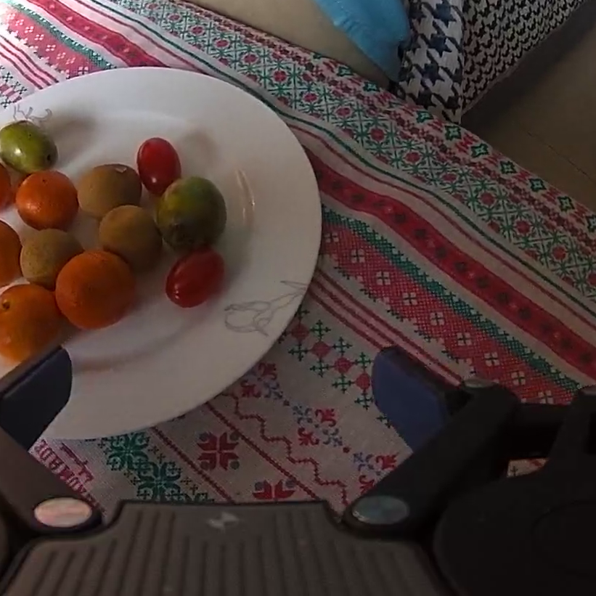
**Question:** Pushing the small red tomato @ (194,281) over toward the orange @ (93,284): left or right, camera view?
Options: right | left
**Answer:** left

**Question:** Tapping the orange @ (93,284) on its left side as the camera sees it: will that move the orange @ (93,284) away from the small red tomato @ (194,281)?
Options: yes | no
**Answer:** no

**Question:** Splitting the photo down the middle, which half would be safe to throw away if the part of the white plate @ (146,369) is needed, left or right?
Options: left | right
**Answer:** right

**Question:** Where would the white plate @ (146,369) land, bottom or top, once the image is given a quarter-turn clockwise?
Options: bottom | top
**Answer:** top

